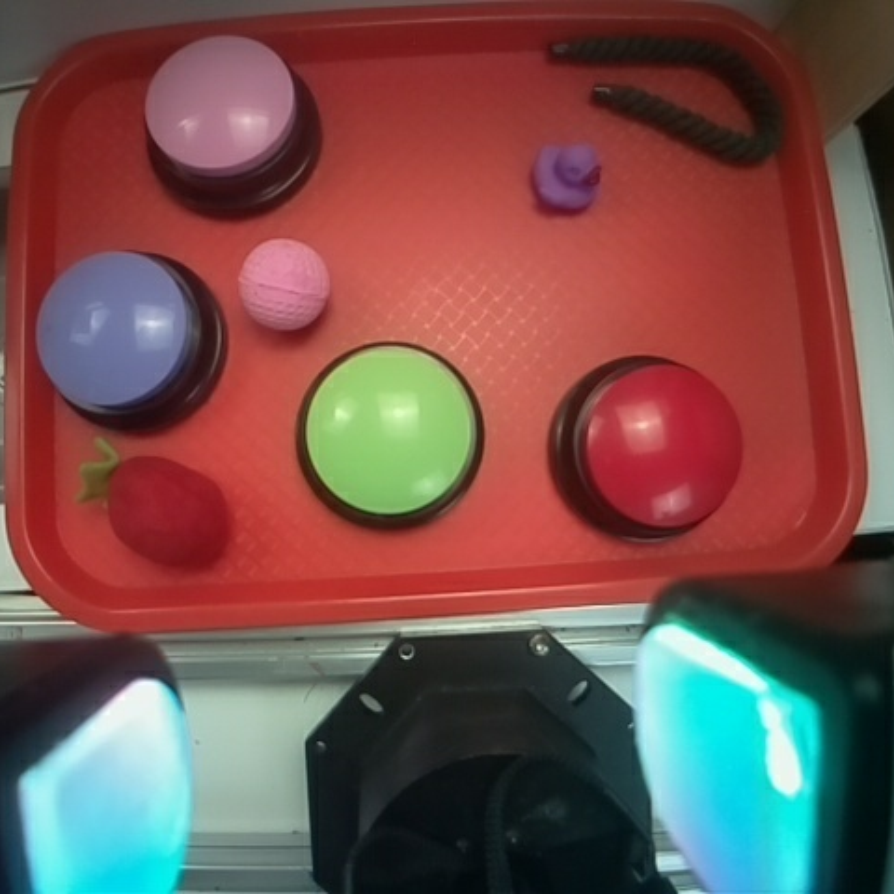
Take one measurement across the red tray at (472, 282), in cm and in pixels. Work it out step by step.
Actual size ~ 41.8 cm
Opposite edges: (8, 337), (845, 287)
Apparent size = sqrt((845 - 8)**2 + (337 - 287)**2) = 838 px
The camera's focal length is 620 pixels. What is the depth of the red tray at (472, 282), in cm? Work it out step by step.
Depth = focal length * actual size / apparent size = 620 * 41.8 / 838 = 30.9 cm
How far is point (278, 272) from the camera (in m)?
0.273
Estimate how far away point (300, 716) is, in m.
0.300
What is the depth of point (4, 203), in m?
0.320
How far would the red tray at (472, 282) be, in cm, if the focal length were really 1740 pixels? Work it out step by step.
Depth = focal length * actual size / apparent size = 1740 * 41.8 / 838 = 86.8 cm
